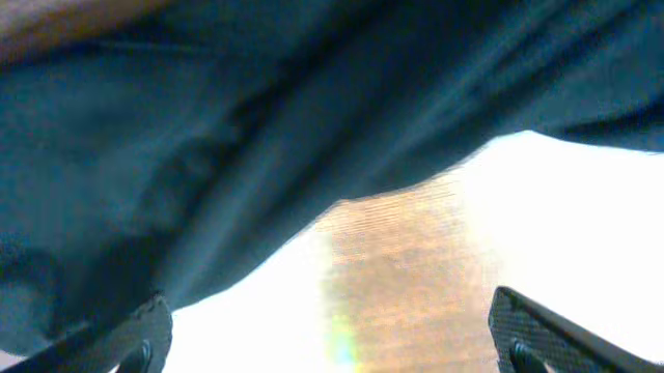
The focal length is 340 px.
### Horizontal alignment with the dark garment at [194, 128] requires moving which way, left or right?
My answer: left.

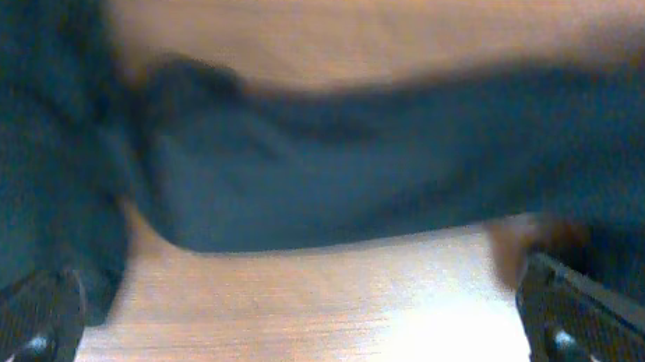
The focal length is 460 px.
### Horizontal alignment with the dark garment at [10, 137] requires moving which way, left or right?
My answer: left.

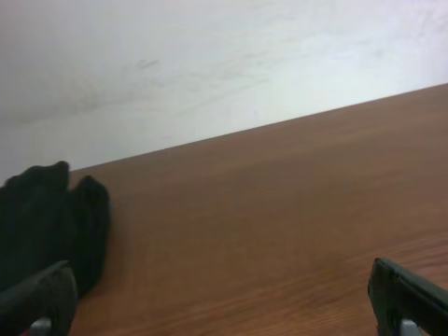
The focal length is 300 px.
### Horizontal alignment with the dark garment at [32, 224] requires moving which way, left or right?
My answer: left.

